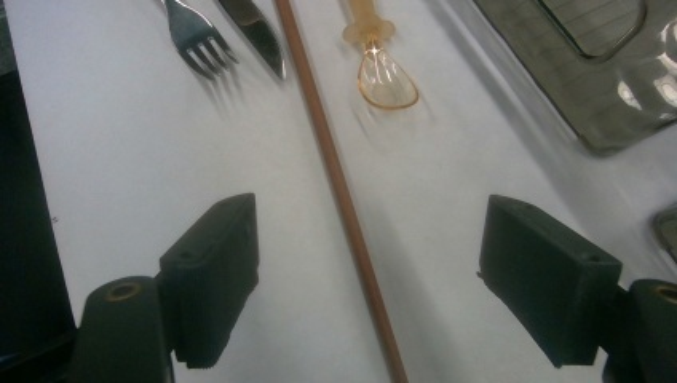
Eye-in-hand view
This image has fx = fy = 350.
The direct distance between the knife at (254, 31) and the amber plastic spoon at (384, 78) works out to 3.0 in.
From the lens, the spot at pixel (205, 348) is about 2.7 in away.
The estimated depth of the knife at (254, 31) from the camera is 7.4 in.
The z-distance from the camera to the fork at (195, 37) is 7.4 in.
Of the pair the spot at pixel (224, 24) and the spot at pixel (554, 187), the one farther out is the spot at pixel (224, 24).
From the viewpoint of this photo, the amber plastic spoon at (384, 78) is 7.0 in away.
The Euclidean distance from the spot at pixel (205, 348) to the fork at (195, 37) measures 6.8 in.
